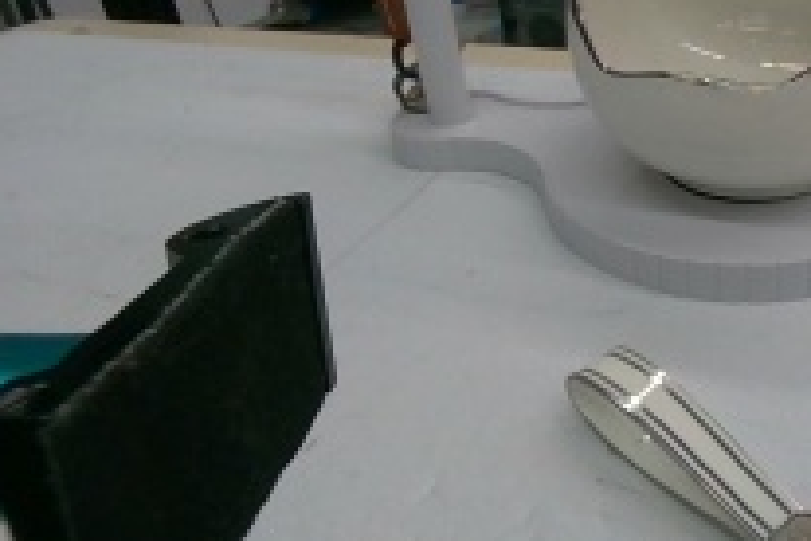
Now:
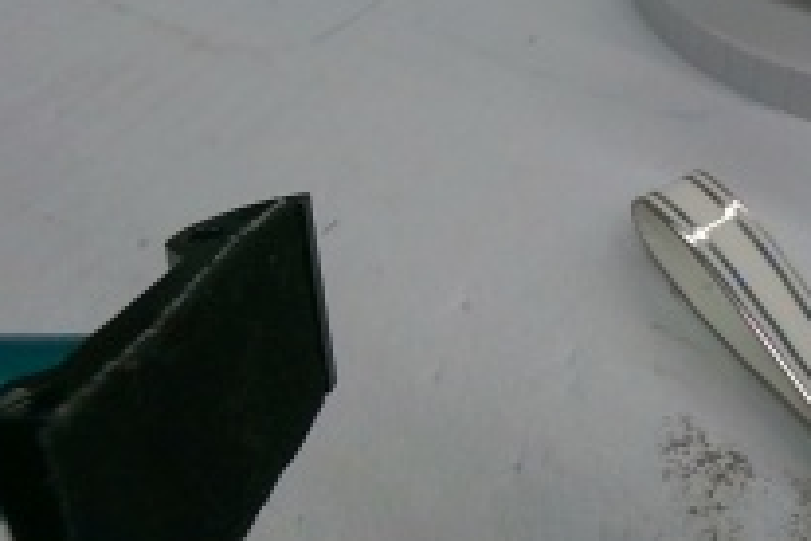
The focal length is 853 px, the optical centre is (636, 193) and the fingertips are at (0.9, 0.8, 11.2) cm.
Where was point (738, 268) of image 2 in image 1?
[662, 417]
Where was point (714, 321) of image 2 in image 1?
[647, 468]
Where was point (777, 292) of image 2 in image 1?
[693, 428]
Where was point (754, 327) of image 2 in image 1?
[679, 461]
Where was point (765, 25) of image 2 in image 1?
[662, 231]
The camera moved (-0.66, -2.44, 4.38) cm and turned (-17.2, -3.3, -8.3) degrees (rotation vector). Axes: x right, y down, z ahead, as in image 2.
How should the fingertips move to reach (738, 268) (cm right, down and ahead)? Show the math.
Match in image 1: (662, 417)
Lens distortion: small
With the camera's turn undone = (662, 417) rotated by (17.2, 3.3, 8.3) degrees = (696, 162)
Shift in y = 162 - 268 = -106 px
Pixels from centre = 162 - 193 = -31 px
Depth = (focal length × move down - pixels from centre × move ahead) / shift = (853 × (-2.44) - (-31) × 4.38) / (-106) = (-2081.32 - (-135.78)) / (-106) = -1945.54 / (-106) = 18.4 cm
Right of the camera = (x - centre x) × depth / focal length = (738 - 636) × 18.4 / 853 = 2.2 cm
Down from the camera = (y - centre y) × depth / focal length = (268 - 193) × 18.4 / 853 = 1.6 cm
Offset = (right, down, depth) - fingertips = (2.2, 1.6, 18.4) - (0.9, 0.8, 11.2) = (1.3, 0.8, 7.2) cm
Between the fingers? no
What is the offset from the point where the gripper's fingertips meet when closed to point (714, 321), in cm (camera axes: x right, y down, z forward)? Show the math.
Match in image 1: (647, 468)
Lens distortion: small
With the camera's turn undone = (647, 468) rotated by (17.2, 3.3, 8.3) degrees = (675, 206)
Shift in y = 206 - 321 = -115 px
Pixels from centre = 206 - 193 = 13 px
Depth = (focal length × move down - pixels from centre × move ahead) / shift = (853 × (-2.44) - 13 × 4.38) / (-115) = (-2081.32 - 56.94) / (-115) = -2138.26 / (-115) = 18.6 cm
Right of the camera = (x - centre x) × depth / focal length = (714 - 636) × 18.6 / 853 = 1.7 cm
Down from the camera = (y - centre y) × depth / focal length = (321 - 193) × 18.6 / 853 = 2.8 cm
Offset = (right, down, depth) - fingertips = (1.7, 2.8, 18.6) - (0.9, 0.8, 11.2) = (0.8, 2.0, 7.4) cm
Between the fingers? no
